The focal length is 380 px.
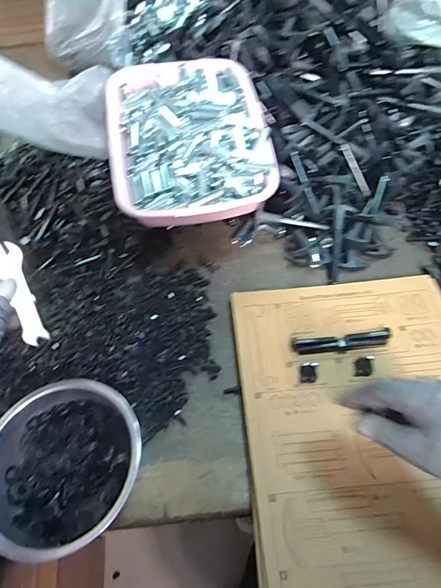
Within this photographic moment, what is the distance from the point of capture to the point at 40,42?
1.091 m

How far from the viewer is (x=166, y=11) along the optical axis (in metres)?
1.013

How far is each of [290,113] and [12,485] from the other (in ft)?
2.346

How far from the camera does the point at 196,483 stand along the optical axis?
0.450 m

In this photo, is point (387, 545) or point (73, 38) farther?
point (73, 38)

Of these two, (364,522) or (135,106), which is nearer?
(364,522)

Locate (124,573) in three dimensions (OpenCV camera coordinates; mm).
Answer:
(-256, 745, 1012)

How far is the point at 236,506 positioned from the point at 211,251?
1.248ft

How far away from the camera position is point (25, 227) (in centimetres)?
54.9

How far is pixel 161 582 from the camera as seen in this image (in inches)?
39.70

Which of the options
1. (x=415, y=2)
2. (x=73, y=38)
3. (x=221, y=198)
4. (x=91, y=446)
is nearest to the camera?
(x=91, y=446)

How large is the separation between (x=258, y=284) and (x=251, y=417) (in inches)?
8.45

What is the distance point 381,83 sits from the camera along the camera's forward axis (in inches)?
27.71

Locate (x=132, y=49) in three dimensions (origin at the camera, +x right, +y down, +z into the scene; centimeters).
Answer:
(-22.3, -61.8, 95.8)

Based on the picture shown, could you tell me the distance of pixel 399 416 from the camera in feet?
1.112

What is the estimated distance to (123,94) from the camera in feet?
2.162

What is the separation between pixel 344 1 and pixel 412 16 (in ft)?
0.454

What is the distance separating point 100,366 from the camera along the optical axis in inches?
19.76

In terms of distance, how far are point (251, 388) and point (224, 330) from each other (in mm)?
100

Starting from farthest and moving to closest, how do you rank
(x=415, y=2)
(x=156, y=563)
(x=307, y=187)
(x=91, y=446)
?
(x=156, y=563) → (x=415, y=2) → (x=307, y=187) → (x=91, y=446)

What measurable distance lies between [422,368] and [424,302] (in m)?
0.107

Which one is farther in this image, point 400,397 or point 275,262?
point 275,262

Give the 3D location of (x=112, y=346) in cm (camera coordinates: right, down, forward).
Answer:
(-14.9, 7.2, 52.1)
